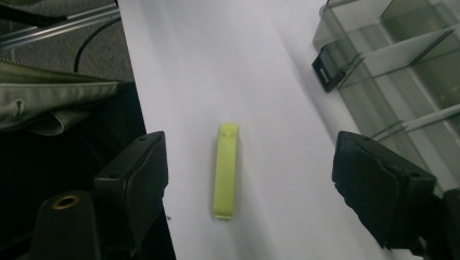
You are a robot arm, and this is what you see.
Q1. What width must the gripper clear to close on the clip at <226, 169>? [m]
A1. 0.014

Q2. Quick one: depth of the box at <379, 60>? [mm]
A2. 157

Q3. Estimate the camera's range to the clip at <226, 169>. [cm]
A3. 15.9

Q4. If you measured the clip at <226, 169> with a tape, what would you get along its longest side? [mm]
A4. 67

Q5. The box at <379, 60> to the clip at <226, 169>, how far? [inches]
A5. 5.0

